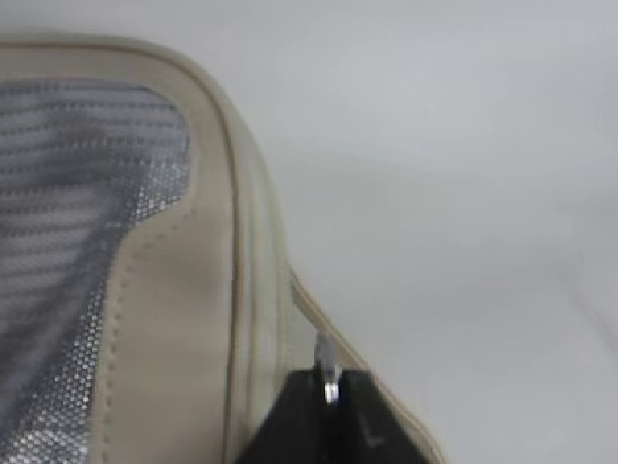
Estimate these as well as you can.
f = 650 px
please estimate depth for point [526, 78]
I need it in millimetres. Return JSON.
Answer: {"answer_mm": 292}
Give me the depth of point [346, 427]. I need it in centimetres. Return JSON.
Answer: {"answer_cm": 9.5}
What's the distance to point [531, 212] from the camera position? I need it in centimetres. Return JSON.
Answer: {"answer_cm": 26.4}
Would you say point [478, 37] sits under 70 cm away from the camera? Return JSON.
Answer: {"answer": true}
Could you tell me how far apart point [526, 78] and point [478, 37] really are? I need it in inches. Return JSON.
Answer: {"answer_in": 1.2}
